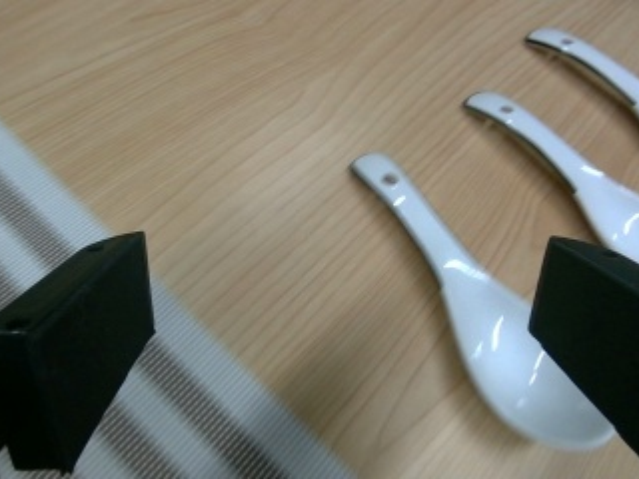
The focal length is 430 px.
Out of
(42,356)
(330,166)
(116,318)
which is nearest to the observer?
(42,356)

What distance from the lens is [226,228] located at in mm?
177

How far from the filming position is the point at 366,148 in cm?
20.4

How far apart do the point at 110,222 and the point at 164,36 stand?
0.109m

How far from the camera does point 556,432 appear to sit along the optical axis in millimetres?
138

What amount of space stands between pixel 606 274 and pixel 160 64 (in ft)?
0.681

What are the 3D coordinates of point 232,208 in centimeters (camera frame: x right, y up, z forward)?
(-3.7, 1.3, 18.1)

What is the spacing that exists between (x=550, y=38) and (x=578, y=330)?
220 millimetres

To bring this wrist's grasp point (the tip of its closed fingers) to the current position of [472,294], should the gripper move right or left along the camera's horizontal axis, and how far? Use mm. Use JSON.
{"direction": "right", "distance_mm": 51}

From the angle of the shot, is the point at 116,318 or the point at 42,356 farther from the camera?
the point at 116,318

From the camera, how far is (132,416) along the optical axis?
14.3 centimetres

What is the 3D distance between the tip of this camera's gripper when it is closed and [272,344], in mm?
61

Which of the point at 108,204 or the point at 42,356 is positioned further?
the point at 108,204

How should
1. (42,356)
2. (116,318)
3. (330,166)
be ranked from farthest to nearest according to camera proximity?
(330,166) → (116,318) → (42,356)

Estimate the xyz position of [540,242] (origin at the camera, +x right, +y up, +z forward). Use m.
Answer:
(0.096, -0.001, 0.193)

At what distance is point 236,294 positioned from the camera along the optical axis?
16.6cm

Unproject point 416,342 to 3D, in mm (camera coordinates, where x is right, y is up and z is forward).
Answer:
(37, -39, 166)

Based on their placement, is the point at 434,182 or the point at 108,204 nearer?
the point at 108,204

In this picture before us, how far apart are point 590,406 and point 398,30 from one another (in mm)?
201

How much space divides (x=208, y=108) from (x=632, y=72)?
234 millimetres

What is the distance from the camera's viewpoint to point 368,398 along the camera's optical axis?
15.6 cm

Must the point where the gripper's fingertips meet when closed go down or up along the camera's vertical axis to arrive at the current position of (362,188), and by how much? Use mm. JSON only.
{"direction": "up", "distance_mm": 29}

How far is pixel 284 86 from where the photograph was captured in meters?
0.214

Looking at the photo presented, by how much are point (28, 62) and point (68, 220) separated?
0.308ft

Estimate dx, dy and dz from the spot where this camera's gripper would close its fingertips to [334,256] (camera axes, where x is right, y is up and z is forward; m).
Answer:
(0.001, 0.000, 0.065)

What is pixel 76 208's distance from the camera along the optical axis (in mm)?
171

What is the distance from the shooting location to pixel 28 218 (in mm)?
167
